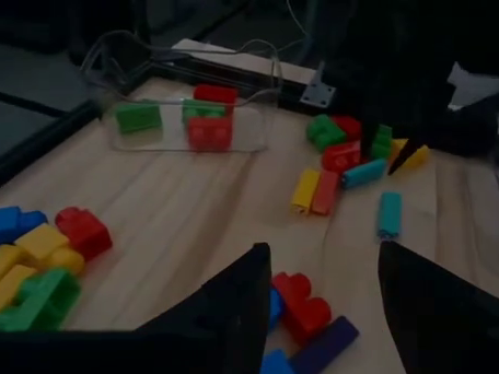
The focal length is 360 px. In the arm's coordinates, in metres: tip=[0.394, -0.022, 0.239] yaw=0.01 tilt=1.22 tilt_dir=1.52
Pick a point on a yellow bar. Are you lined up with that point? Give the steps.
Yellow bar: at (302, 197)
Spot straight below the gripper: below the image
Error right in the image ≈ 0.030 m
Error up in the image ≈ 0.281 m
Image right, in the arm's axes = (cos(yaw), sin(yaw)) = (cos(0.01), sin(0.01)) = (1.000, 0.010)
Image up, in the arm's axes = (-sin(yaw), cos(yaw)) = (-0.010, 1.000)
Move = error right · image right + error up · image up = 0.030 · (1.000, 0.010) + 0.281 · (-0.010, 1.000) = (0.027, 0.281) m
Target = tip + move = (0.394, -0.022) + (0.027, 0.281) = (0.421, 0.259) m
Length of the move = √(0.027² + 0.281²) = 0.282 m
Lined up (within 0.02 m)? 0.282 ≥ 0.02, so no
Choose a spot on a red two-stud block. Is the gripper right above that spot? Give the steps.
Red two-stud block: at (210, 130)
Spot straight below the gripper: below the image
Error right in the image ≈ -0.106 m
Error up in the image ≈ 0.382 m
Image right, in the arm's axes = (cos(yaw), sin(yaw)) = (cos(0.01), sin(0.01)) = (1.000, 0.010)
Image up, in the arm's axes = (-sin(yaw), cos(yaw)) = (-0.010, 1.000)
Move = error right · image right + error up · image up = -0.106 · (1.000, 0.010) + 0.382 · (-0.010, 1.000) = (-0.110, 0.381) m
Target = tip + move = (0.394, -0.022) + (-0.110, 0.381) = (0.284, 0.359) m
Length of the move = √((-0.110)² + 0.381²) = 0.397 m
Lined up (within 0.02 m)? 0.397 ≥ 0.02, so no
